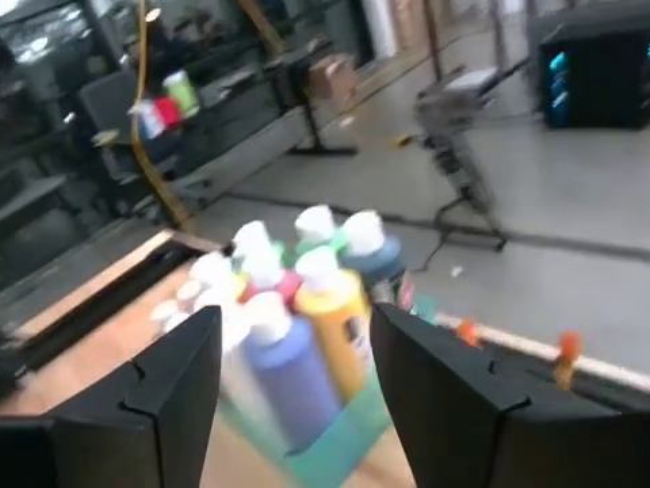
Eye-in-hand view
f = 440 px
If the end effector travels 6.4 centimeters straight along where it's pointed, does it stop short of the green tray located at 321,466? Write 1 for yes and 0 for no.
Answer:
1
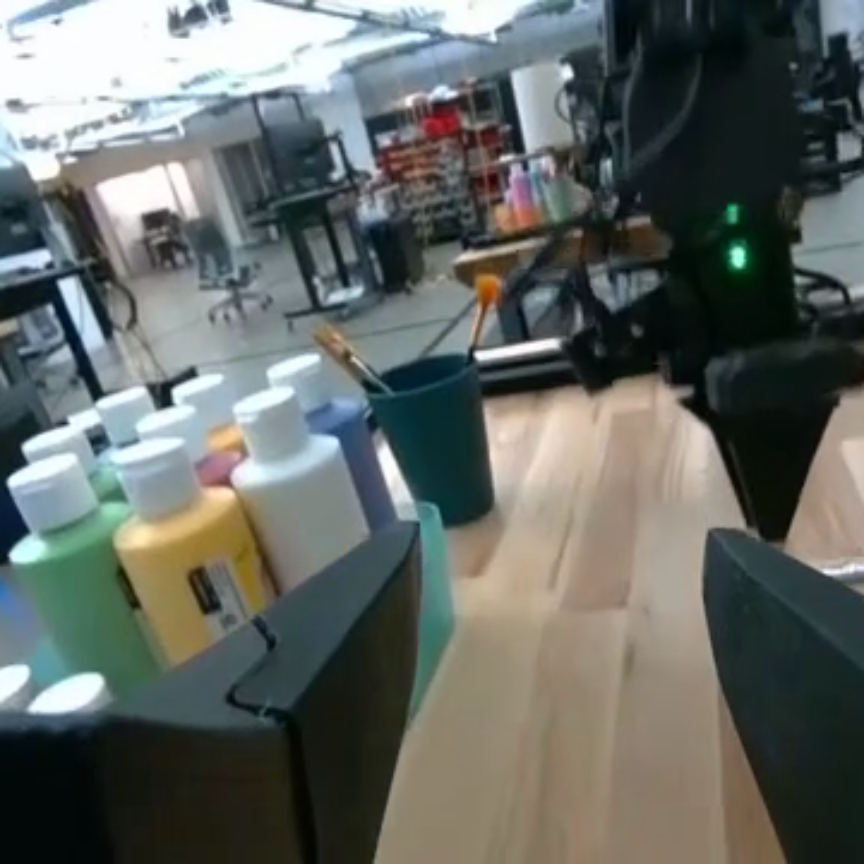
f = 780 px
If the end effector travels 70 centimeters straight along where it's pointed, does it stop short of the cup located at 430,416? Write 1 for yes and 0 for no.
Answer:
0
